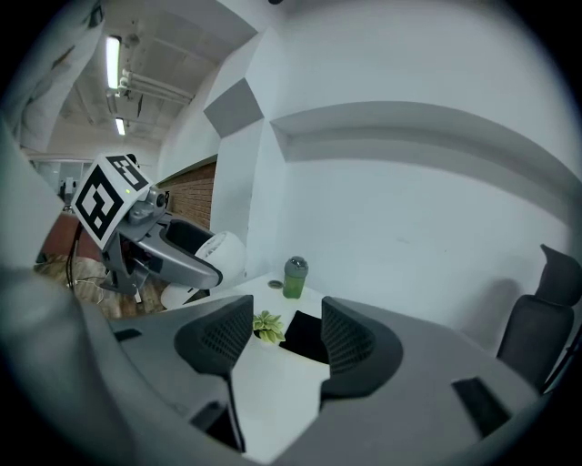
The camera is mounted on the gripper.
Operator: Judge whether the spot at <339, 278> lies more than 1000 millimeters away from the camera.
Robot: Nope.
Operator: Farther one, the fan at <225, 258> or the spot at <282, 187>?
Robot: The spot at <282, 187> lies farther out.
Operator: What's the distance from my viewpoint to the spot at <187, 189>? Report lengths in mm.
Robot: It's 1577 millimeters away.
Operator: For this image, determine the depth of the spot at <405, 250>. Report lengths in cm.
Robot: Close to 41.3 centimeters.
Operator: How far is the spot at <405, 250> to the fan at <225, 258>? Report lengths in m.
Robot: Roughly 0.561 meters in a straight line.
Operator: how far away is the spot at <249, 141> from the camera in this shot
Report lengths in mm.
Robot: Somewhere near 567 millimeters.
